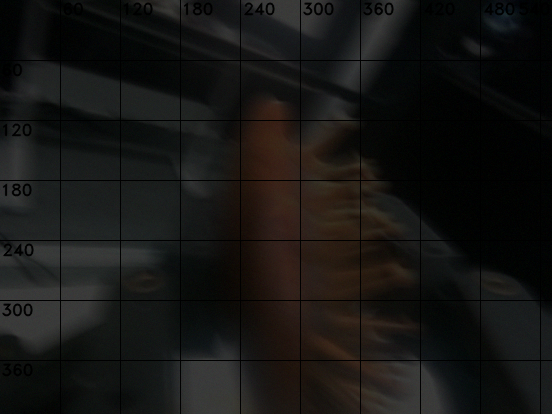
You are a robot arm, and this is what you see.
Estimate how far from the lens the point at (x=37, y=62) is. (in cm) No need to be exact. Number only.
128
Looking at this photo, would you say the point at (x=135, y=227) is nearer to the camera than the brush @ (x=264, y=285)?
no
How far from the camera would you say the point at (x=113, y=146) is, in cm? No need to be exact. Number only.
181
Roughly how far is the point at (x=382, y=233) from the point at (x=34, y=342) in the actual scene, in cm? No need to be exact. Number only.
37
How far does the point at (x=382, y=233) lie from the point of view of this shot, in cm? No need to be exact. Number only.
9
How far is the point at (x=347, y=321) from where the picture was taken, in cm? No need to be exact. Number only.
8
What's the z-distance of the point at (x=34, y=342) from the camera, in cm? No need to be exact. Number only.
34
